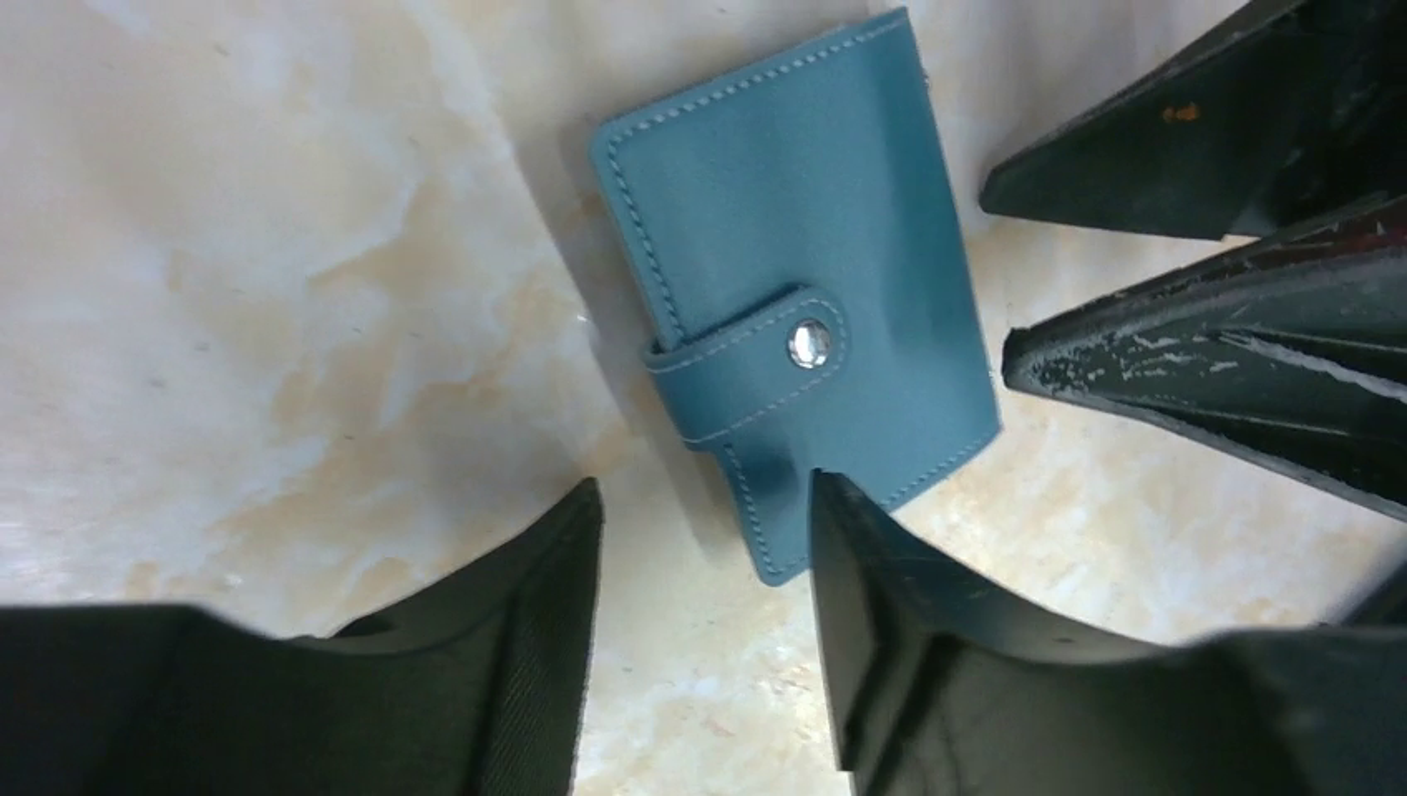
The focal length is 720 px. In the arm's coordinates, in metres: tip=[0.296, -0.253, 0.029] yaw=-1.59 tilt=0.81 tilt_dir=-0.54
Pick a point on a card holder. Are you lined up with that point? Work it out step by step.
Card holder: pixel (774, 174)
Going straight down, the gripper lands at: (683, 471)
Error right in the image: about 0.008 m
Error up in the image: about 0.062 m
Image right, in the arm's axes = (cos(yaw), sin(yaw)) = (cos(-1.59), sin(-1.59)) = (-0.019, -1.000)
Image up, in the arm's axes = (-sin(yaw), cos(yaw)) = (1.000, -0.019)
Move = error right * image right + error up * image up = 0.008 * (-0.019, -1.000) + 0.062 * (1.000, -0.019) = (0.062, -0.009) m
Goal = tip + move = (0.296, -0.253) + (0.062, -0.009) = (0.358, -0.262) m
Distance to move = sqrt(0.062^2 + (-0.009)^2) = 0.063 m
Lined up (within 0.02 m)? 0.063 >= 0.02, so no
